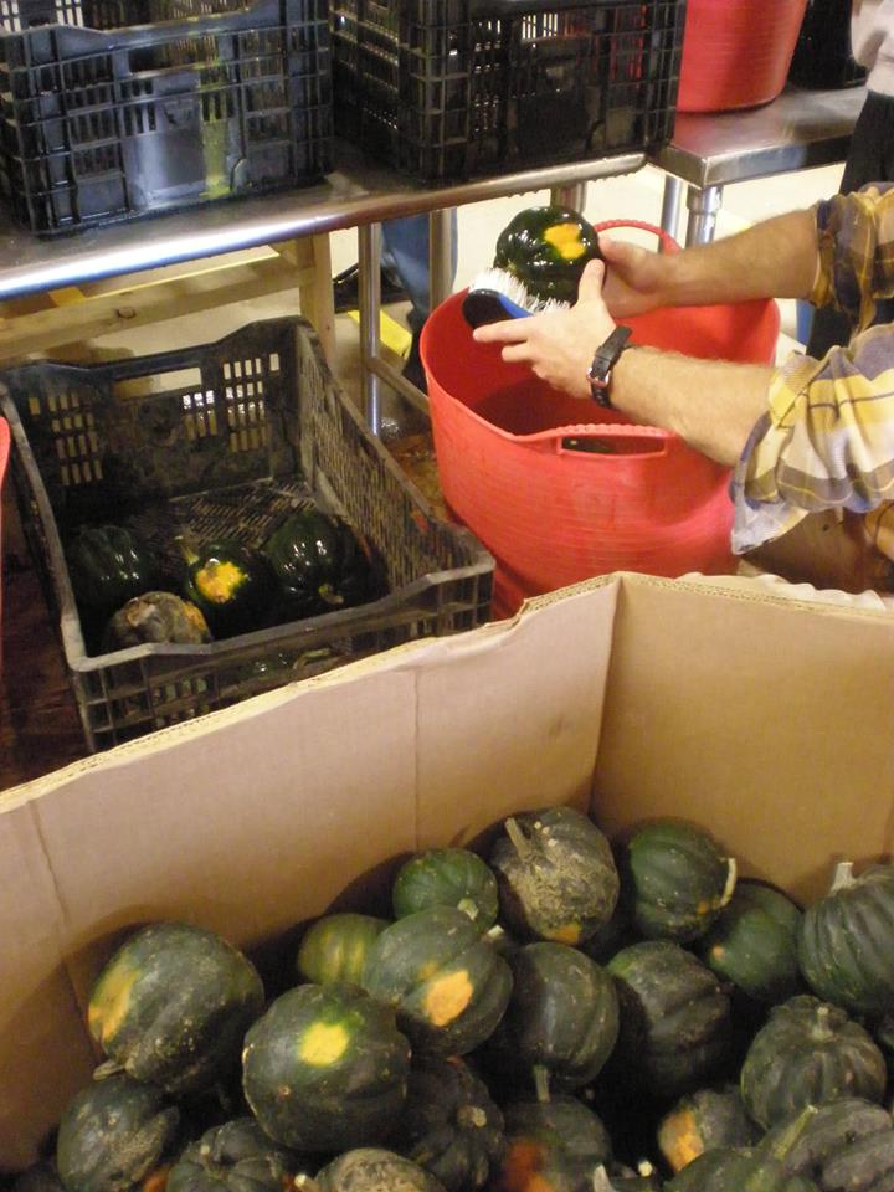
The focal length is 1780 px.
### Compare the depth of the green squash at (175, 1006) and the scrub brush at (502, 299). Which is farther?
the scrub brush

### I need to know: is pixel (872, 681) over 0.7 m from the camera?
yep

